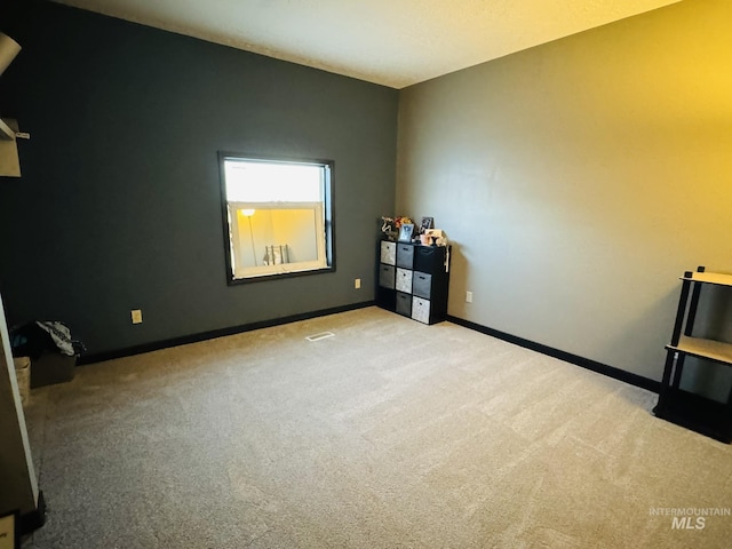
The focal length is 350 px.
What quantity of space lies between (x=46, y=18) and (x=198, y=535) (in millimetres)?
3284

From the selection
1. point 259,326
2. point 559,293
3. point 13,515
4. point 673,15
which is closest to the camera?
point 13,515

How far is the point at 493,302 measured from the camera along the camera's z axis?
137 inches

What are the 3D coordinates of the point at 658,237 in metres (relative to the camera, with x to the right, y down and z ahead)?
(2.04, -0.26, 2.43)

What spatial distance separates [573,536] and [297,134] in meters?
3.60

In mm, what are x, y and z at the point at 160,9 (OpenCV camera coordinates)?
(-1435, -1851, 2434)

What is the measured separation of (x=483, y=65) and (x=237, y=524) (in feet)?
12.7

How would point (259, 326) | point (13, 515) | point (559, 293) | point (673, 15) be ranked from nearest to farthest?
1. point (13, 515)
2. point (673, 15)
3. point (559, 293)
4. point (259, 326)

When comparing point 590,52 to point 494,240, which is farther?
point 494,240

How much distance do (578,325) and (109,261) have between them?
3851mm

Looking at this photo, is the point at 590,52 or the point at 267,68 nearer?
the point at 590,52

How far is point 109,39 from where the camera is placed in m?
2.54

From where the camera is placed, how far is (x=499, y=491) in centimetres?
163

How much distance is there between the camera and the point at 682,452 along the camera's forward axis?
6.25 ft

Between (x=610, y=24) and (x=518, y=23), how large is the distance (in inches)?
25.0

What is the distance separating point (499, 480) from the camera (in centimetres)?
169

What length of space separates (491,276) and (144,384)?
311cm

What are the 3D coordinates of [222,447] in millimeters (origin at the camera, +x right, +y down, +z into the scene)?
(-782, 944, 1896)

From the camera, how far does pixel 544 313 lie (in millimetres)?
3100

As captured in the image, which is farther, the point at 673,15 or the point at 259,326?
the point at 259,326

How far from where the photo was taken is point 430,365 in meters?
2.88

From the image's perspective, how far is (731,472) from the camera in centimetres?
176

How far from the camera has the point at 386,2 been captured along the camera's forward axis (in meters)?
2.29
